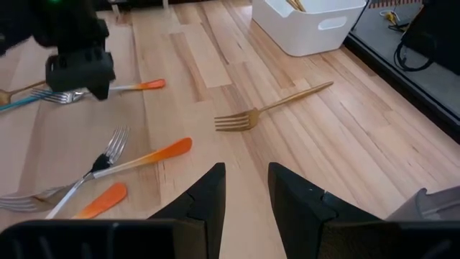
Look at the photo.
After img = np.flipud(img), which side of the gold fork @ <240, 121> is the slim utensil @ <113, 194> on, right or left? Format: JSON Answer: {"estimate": "left"}
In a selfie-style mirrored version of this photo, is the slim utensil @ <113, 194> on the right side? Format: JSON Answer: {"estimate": "yes"}
